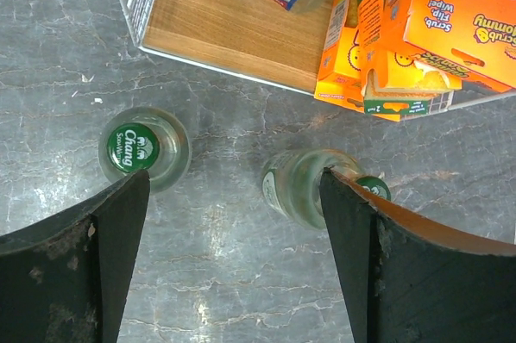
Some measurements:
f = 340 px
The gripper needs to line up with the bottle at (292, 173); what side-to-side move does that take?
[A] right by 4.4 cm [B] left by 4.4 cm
A
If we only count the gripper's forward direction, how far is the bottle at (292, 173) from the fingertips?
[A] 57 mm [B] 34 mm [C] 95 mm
A
